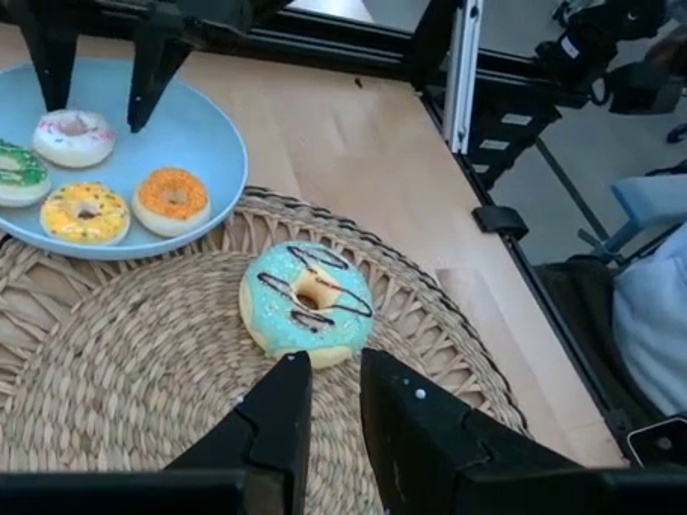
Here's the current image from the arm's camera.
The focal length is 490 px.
What forward distance along the approach axis separates the fingertips from the mint-iced donut at 307,299 (centimeters)? No need to be exact. -> Roughly 18 centimeters ahead of the tips.
